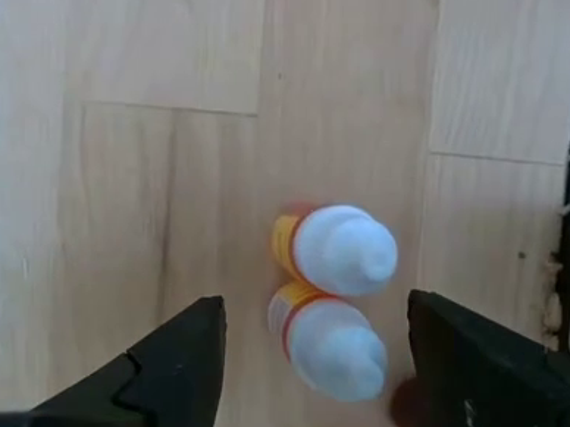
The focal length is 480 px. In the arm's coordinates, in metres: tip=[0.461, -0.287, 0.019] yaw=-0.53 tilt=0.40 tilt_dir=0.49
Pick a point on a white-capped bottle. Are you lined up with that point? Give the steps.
White-capped bottle: at (332, 347)
Spot straight below the gripper: (313, 305)
Offset right in the picture ≈ -0.004 m
Offset up in the picture ≈ -0.003 m
Picture right, in the arm's axes = (cos(yaw), sin(yaw)) = (cos(-0.53), sin(-0.53)) = (0.863, -0.506)
Picture up, in the arm's axes = (-sin(yaw), cos(yaw)) = (0.506, 0.863)
Move = offset right × picture right + offset up × picture up = -0.004 × (0.863, -0.506) + (-0.003) × (0.506, 0.863) = (-0.005, -0.001) m
New position = tip + move = (0.461, -0.287) + (-0.005, -0.001) = (0.456, -0.288) m
Length of the move = √((-0.005)² + (-0.001)²) = 0.005 m
Lined up (within 0.02 m)? 0.005 < 0.02, so yes
